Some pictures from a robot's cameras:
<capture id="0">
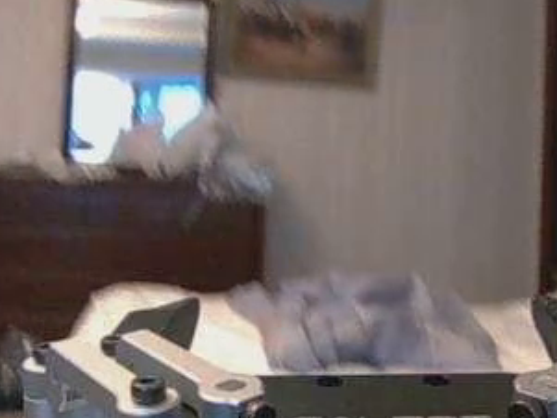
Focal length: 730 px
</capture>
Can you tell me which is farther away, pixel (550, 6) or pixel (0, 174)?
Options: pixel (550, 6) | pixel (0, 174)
pixel (550, 6)
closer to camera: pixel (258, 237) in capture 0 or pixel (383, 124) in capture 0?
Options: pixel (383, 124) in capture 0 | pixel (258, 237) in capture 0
pixel (258, 237) in capture 0
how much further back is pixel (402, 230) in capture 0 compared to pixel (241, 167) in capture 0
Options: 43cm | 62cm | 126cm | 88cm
62cm
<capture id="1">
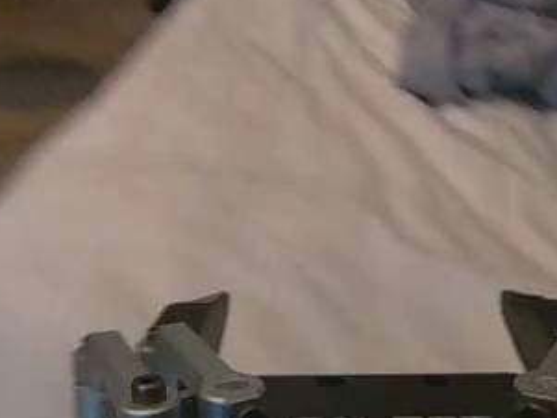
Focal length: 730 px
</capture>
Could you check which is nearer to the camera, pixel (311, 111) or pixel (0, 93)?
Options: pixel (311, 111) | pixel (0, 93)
pixel (311, 111)
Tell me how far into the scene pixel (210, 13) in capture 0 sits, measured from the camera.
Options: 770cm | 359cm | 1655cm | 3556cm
359cm
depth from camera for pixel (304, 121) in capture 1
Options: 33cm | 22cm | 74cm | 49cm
74cm
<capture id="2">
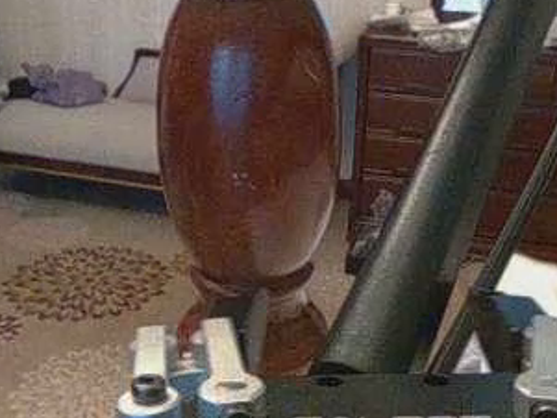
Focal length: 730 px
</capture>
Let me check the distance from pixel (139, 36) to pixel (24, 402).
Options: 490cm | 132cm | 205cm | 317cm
205cm
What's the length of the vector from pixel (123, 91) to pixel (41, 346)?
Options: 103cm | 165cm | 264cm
165cm
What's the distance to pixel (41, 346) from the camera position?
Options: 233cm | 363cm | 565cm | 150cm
233cm
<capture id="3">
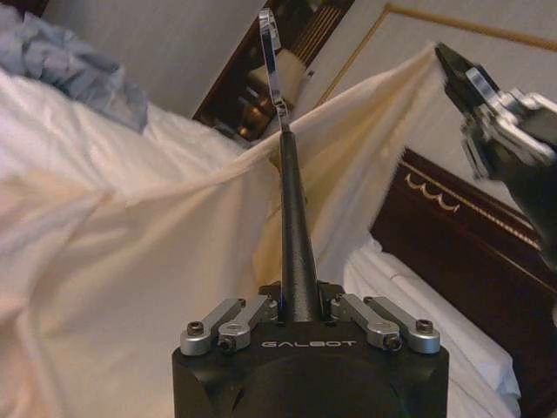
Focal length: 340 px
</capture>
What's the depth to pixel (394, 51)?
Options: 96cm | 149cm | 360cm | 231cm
231cm
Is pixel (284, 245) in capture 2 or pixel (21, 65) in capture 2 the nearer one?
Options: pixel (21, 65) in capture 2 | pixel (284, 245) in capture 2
pixel (284, 245) in capture 2
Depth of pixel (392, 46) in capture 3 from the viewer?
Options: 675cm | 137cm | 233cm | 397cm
233cm
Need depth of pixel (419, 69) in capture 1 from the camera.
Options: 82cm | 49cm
82cm
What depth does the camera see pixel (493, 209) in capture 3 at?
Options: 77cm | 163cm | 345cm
163cm
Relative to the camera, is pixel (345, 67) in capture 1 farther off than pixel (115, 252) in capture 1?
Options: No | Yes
Yes
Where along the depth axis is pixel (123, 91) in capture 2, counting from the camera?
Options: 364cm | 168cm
364cm
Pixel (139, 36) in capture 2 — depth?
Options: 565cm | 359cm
359cm
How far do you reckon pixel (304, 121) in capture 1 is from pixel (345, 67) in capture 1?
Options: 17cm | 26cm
17cm
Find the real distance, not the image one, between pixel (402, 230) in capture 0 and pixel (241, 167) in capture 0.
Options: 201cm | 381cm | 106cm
106cm
